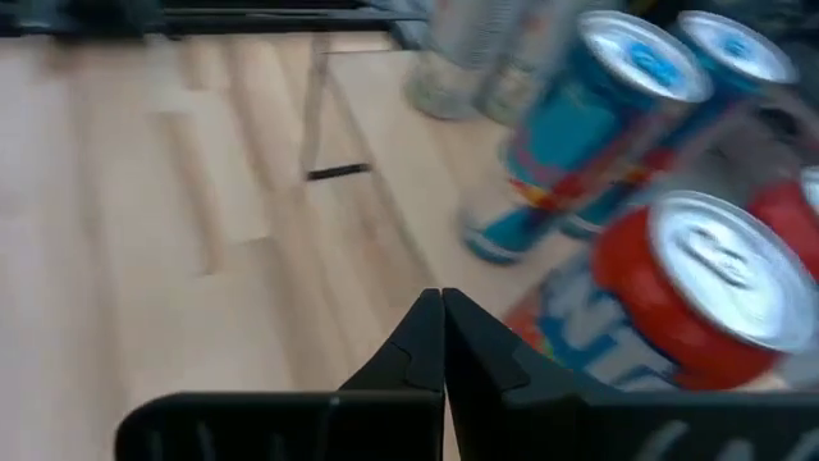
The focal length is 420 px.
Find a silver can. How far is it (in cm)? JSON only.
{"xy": [470, 23], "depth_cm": 25.3}
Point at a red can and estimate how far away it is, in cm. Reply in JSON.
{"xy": [783, 205], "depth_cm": 17.0}
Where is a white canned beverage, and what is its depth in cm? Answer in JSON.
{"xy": [530, 62], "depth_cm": 28.5}
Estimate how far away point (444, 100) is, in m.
0.301
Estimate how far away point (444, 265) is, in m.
0.246
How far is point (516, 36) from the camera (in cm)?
27.4
